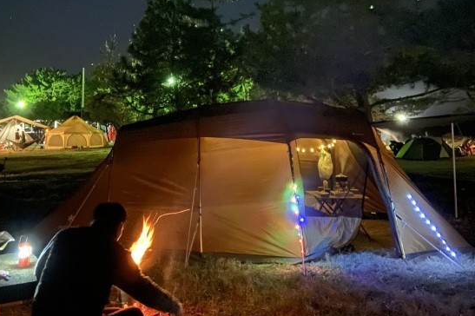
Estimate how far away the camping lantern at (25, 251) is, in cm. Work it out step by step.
Edges: (25, 235), (24, 268)
True size ≈ 25.3 cm
Apparent size = √((25 − 24)² + (268 − 235)²) = 33 px
Focal length ≈ 540 px
Depth = focal length × true size / apparent size = 540 × 25.3 / 33 = 414.0 cm
